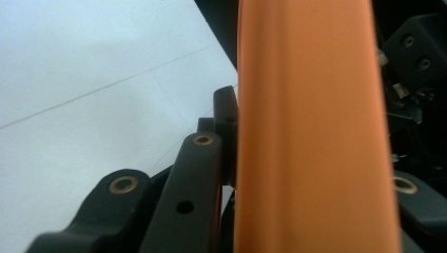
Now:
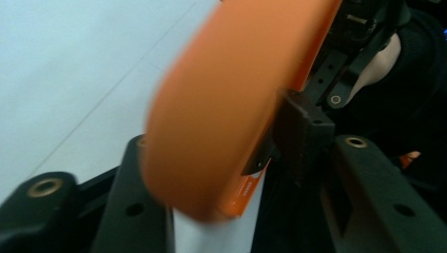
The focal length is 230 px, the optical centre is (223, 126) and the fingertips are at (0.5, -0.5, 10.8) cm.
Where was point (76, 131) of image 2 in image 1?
[61, 107]
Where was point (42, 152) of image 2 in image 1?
[14, 113]
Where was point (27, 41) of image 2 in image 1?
out of view
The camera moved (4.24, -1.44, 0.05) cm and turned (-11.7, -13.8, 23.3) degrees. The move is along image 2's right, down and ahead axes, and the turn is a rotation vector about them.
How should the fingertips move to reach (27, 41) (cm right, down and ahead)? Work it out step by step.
Same point in image 1: out of view, so can't triangulate
Depth by eye ≈ 22.8 cm
Right of the camera ≈ -19.6 cm
Down from the camera ≈ -8.5 cm
Offset = (right, down, depth) - fingertips = (-19.6, -8.5, 22.8) - (0.5, -0.5, 10.8) = (-20.1, -8.0, 12.0) cm
Is that point where the fingertips would close? no
